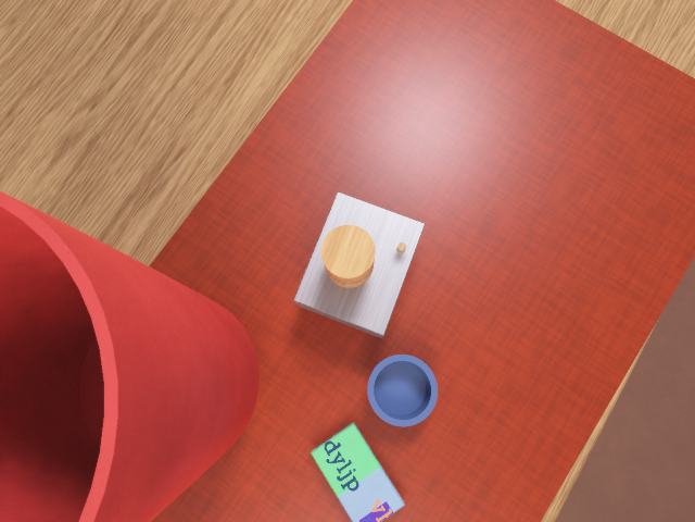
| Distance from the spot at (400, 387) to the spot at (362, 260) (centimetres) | 10 |
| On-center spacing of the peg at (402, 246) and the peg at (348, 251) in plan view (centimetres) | 3 |
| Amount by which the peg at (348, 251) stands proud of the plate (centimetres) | 4 |
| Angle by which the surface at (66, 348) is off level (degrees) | 88 |
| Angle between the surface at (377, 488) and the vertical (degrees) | 90 |
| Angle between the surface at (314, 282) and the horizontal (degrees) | 0 |
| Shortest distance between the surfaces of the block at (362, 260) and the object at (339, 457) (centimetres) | 6 |
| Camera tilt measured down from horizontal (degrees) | 79 |
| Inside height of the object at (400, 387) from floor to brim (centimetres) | 2 |
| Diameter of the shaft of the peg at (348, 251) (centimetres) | 3 |
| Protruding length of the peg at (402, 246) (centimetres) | 1 |
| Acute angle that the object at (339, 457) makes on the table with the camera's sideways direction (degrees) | 57 |
